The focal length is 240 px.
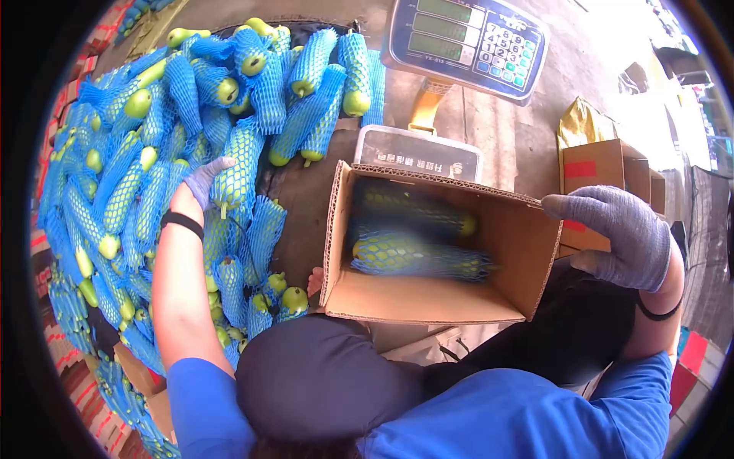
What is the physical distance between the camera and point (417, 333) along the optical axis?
0.65 metres

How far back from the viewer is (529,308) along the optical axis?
0.30 metres

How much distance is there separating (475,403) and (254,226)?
54.4cm

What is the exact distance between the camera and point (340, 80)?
424mm

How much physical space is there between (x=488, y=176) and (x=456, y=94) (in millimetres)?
259

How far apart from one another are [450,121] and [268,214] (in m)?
0.53

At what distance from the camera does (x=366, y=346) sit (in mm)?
241

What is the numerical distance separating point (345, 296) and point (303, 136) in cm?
38.9

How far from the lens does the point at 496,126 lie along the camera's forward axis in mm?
594

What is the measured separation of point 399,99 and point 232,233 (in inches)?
21.32

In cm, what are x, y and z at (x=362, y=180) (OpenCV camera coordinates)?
(-4.6, -9.8, 42.1)

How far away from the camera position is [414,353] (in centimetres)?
65.5

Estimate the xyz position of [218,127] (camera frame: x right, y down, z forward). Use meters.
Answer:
(-0.401, -0.254, 0.406)

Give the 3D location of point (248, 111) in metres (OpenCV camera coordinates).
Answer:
(-0.354, -0.313, 0.461)

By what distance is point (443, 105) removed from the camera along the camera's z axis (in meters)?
0.57

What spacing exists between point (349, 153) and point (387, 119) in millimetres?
134

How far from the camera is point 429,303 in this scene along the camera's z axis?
12.38 inches

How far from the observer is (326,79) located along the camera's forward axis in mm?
424
